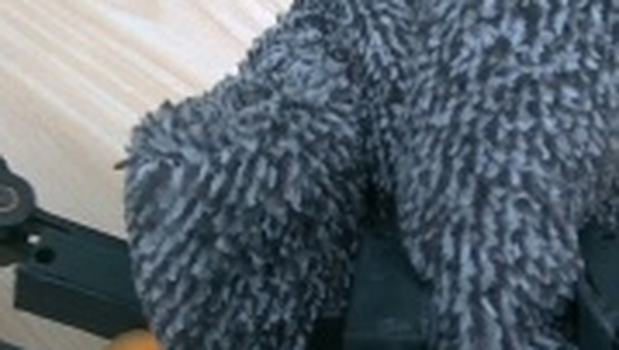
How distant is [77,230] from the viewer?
5.66 inches

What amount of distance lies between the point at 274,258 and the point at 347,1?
33 mm

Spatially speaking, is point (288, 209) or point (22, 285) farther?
point (22, 285)

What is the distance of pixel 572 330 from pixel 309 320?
0.031 m

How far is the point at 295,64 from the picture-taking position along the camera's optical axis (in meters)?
0.096

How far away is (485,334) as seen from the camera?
76 millimetres

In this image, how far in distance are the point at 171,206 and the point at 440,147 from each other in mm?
33

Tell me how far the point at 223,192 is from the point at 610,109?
4.5cm

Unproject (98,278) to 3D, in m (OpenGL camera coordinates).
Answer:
(-0.037, -0.019, -0.142)

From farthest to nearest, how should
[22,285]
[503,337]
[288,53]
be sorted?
1. [22,285]
2. [288,53]
3. [503,337]

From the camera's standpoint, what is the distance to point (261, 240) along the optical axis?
89 mm

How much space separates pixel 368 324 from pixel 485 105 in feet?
0.088

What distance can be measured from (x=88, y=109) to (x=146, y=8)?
0.048m

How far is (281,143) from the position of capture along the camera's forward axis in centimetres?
8.9

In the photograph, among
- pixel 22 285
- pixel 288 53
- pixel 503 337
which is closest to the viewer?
pixel 503 337

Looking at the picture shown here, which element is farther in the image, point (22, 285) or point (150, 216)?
point (22, 285)

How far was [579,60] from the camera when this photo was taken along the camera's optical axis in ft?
0.262

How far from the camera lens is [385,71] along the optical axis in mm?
93

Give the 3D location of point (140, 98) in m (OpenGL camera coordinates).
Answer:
(-0.055, 0.025, -0.265)

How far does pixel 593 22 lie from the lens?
8.1cm

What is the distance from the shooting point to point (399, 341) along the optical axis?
2.78 inches

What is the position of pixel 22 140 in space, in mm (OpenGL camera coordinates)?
(-90, 10, -258)
